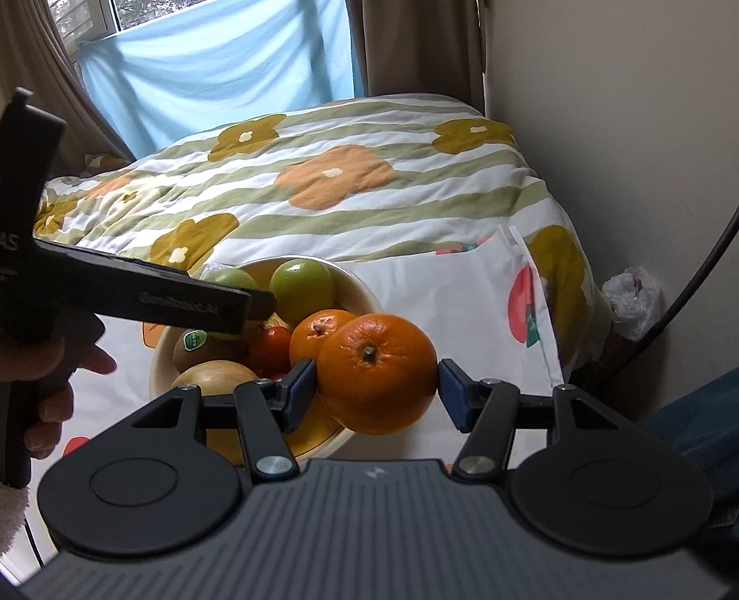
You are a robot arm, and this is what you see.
Question: Between the blue curtain seen at [221, 78] and point [125, 438], how far is it?
(A) 1583 mm (B) 2684 mm
Answer: (A) 1583 mm

Question: Checking: how far is the blue curtain seen at [221, 78] from my camera right now?
(A) 1192 mm (B) 1949 mm (C) 3185 mm (D) 5207 mm
Answer: (A) 1192 mm

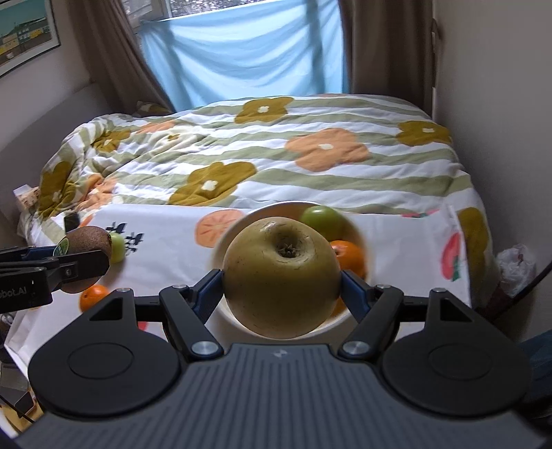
Question: Between the flowered quilt seen at [276, 155] and the cream bowl seen at [357, 228], how far is it?
(A) 309 mm (B) 577 mm
Answer: (B) 577 mm

Question: Checking: how far is the flowered quilt seen at [276, 155] from my camera right now?
(A) 560 mm (B) 838 mm (C) 1253 mm
Answer: (B) 838 mm

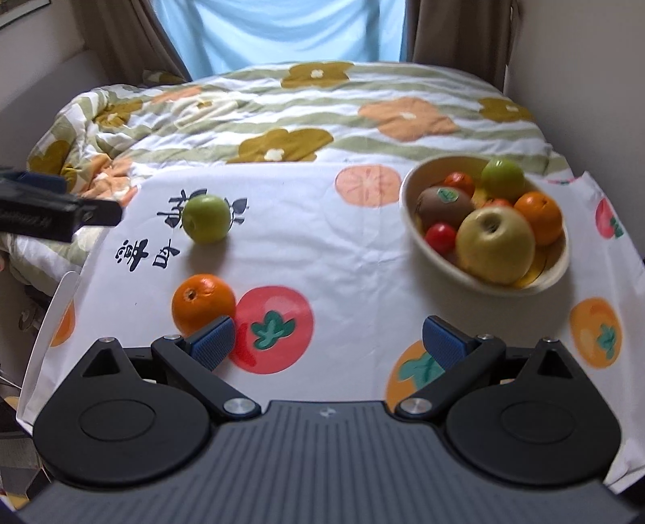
Question: Between the bowl seen at [440, 258] and the orange seen at [202, 303], how far is it?
(A) 395 mm (B) 193 mm
Answer: (B) 193 mm

Question: Checking: how far is point [127, 77] from my camera right now?
(A) 1738 mm (B) 1225 mm (C) 863 mm (D) 2467 mm
Answer: (B) 1225 mm

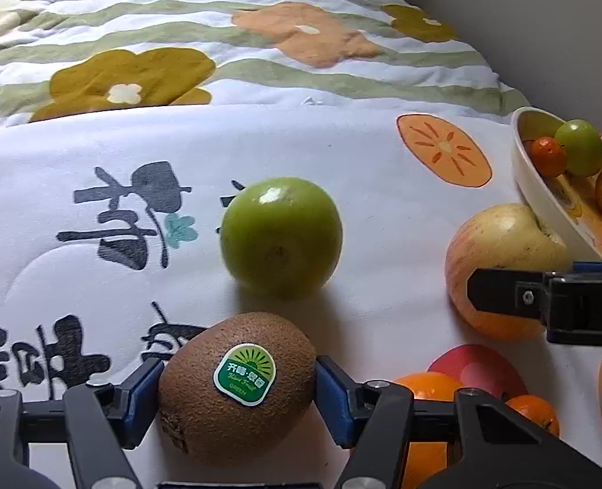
Question: Between the green fruit seen at [280, 236] and point [525, 28], how far is it?
(A) 1134 mm (B) 2134 mm (C) 602 mm (D) 4018 mm
Answer: (A) 1134 mm

Question: Checking: how far is the printed cloth seen at [30, 172] from my camera right now?
(A) 18 mm (B) 192 mm (C) 40 mm (D) 88 mm
Answer: (B) 192 mm

